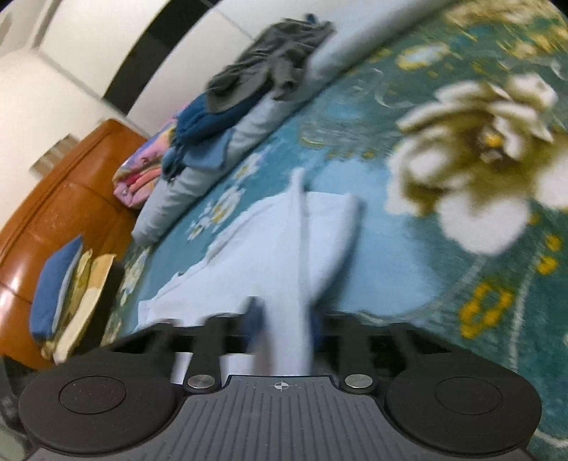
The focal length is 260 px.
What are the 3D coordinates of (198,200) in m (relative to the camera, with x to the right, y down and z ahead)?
(-0.183, -0.095, 0.570)

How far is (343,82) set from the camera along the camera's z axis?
13.38 inches

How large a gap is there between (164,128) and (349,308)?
1427 mm

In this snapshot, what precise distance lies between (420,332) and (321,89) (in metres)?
0.416

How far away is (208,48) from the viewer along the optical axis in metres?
1.358

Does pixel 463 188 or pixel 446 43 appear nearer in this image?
pixel 463 188

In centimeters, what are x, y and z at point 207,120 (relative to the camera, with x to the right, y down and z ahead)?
(-14.4, -23.8, 46.5)

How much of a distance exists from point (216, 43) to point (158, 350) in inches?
74.21

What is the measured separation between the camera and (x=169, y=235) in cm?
60.2

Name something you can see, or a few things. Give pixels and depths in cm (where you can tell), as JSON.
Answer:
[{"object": "shirt", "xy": [284, 255]}, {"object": "bedspread", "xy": [479, 248], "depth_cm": 10.0}, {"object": "wooden headboard", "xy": [53, 199]}]

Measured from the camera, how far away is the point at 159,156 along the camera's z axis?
106.5 centimetres

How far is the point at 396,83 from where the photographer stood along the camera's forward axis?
0.234 meters

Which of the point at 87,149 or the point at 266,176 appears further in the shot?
the point at 87,149

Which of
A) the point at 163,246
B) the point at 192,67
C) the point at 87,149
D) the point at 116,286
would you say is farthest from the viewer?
the point at 192,67

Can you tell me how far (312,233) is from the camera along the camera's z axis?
170 millimetres

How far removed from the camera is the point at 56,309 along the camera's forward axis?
0.577 meters

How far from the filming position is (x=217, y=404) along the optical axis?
0.162 ft

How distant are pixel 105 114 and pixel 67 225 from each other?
119.1 cm
